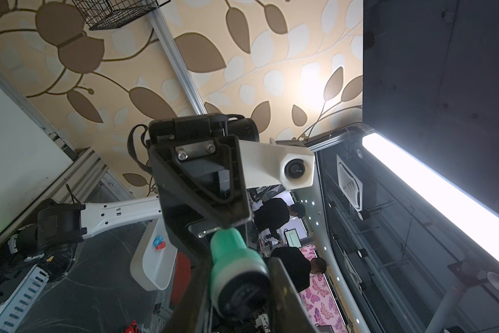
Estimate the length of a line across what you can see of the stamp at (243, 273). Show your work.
True span ≈ 2.2 cm
Endpoints: (210, 273), (268, 274)
Span in the image = √((268 − 210)² + (274 − 273)²) = 58 px
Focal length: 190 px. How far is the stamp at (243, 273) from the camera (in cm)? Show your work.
Depth = focal length × true span ÷ span in the image = 190 × 2.2 ÷ 58 = 7.2 cm
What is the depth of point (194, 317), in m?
0.057
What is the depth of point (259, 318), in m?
0.061
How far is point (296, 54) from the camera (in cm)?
56.2
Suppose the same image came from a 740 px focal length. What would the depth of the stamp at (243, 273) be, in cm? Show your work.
Depth = focal length × true span ÷ span in the image = 740 × 2.2 ÷ 58 = 28.1 cm
